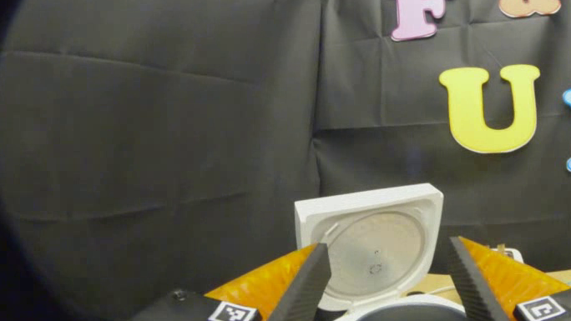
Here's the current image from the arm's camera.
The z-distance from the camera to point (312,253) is 14.9 cm.
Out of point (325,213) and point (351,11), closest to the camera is point (325,213).
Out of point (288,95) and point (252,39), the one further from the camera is point (288,95).
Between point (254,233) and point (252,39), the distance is 78.0 cm.
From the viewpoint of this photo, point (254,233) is 92.5 cm away.
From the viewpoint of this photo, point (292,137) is 105.8 cm away.
